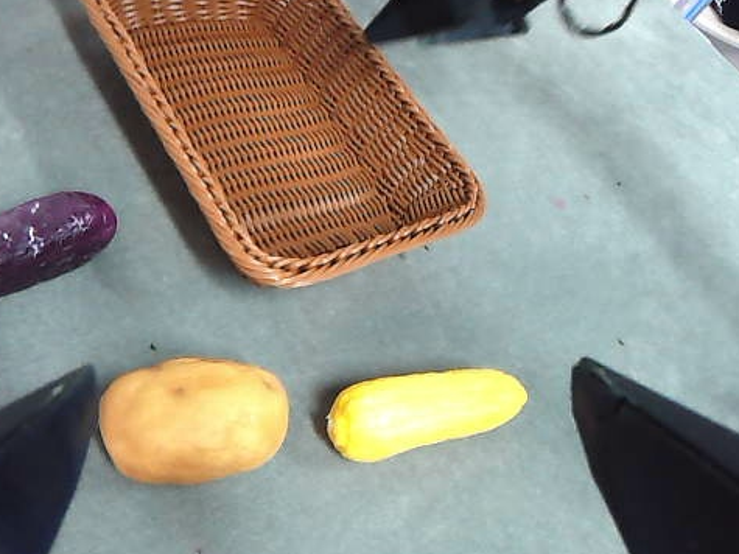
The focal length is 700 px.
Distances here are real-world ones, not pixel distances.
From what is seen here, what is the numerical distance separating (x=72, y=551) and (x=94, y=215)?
0.172 m

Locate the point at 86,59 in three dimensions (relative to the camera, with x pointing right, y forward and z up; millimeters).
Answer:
(-205, 497, 157)

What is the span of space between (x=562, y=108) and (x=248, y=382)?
1.630 ft

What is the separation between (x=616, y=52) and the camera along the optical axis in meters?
0.827

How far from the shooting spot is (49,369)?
367 millimetres

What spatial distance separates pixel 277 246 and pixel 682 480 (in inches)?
14.86

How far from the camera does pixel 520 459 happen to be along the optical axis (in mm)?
455

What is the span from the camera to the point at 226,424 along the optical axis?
1.084 ft

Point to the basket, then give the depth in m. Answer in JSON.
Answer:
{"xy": [279, 101], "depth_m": 0.544}

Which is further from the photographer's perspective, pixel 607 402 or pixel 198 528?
pixel 198 528

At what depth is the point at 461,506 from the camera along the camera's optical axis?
16.50 inches

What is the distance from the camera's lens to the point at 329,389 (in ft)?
1.401

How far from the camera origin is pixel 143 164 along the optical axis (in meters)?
0.466

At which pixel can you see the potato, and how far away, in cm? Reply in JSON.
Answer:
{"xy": [195, 419], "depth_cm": 32.5}

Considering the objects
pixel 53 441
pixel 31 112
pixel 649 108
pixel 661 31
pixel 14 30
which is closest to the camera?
pixel 53 441

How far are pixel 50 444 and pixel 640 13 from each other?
97.3cm

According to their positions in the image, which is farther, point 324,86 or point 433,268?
point 324,86

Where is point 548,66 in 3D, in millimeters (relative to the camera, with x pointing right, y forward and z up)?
(189, 751, 224)

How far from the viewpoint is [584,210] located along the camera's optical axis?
2.066ft
